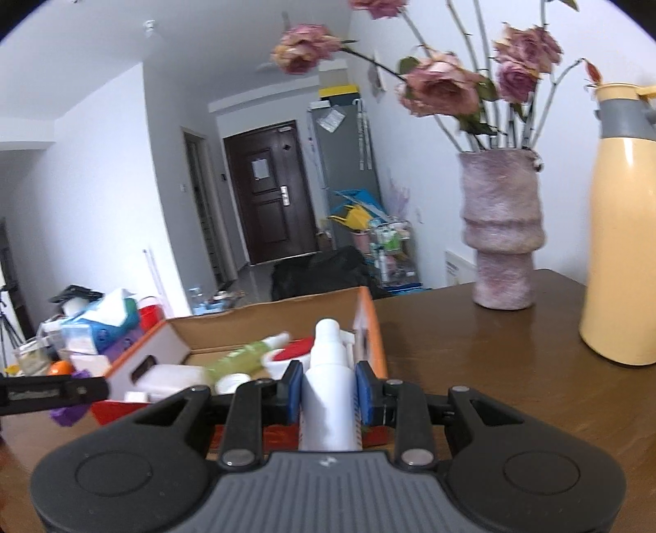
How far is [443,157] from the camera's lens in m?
1.161

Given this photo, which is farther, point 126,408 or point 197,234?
point 197,234

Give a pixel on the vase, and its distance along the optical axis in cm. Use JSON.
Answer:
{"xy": [502, 229], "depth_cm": 36.7}

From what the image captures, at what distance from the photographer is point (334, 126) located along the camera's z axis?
2619mm

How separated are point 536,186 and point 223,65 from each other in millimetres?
3725

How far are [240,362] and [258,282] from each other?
3444mm

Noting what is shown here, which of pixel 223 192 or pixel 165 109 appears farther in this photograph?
pixel 223 192

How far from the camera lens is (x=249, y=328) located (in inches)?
18.07

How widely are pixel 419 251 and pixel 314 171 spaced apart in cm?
308.5

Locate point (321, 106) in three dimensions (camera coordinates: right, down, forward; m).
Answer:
(-0.079, -1.844, 2.559)

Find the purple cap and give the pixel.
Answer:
(71, 414)

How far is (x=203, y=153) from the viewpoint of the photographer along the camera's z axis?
358.8cm

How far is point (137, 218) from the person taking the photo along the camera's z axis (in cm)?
238.2

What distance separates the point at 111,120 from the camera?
202.3cm

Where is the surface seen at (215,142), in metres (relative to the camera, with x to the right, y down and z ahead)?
(-1.723, -2.307, 3.940)

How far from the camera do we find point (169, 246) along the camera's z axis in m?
2.503

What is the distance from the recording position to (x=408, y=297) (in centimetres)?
54.8

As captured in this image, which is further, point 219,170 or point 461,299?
point 219,170

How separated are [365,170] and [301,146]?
6.421ft

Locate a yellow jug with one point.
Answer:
(623, 262)
